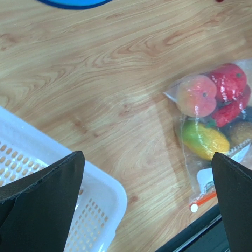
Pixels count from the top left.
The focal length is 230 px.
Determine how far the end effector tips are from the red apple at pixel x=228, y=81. roughly 339 mm
